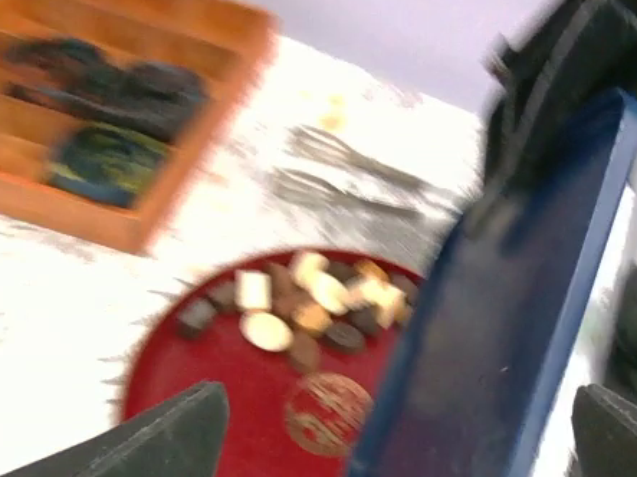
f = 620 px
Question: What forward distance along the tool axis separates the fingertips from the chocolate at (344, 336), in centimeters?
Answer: 23.4 centimeters

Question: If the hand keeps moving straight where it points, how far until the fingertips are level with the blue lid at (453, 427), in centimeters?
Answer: 2.9 centimeters

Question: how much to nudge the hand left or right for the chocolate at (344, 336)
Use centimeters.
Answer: Left: 5.2 centimeters

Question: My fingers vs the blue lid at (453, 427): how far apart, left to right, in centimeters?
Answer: Right: 1.8 centimeters

